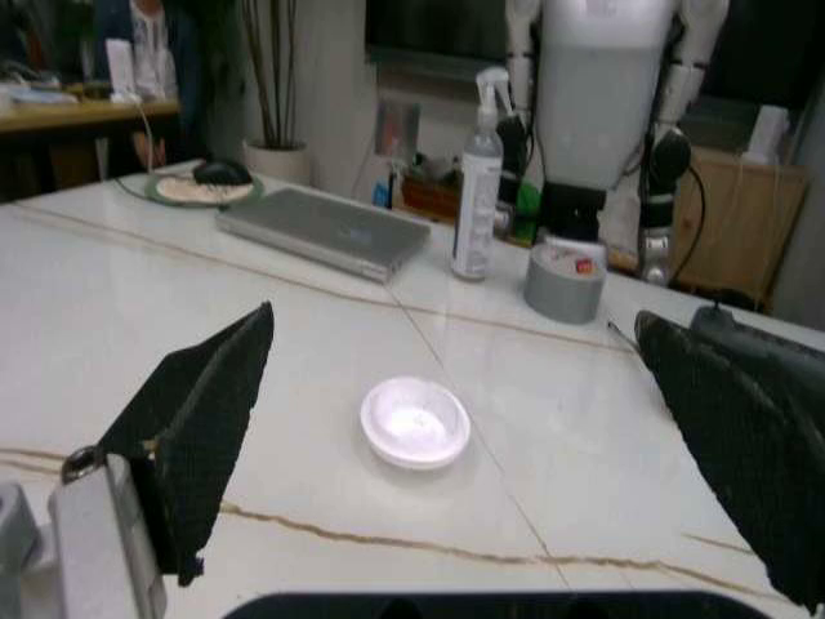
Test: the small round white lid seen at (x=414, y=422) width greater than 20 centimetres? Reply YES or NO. NO
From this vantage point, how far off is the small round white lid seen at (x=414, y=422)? Its depth is about 37.9 centimetres.
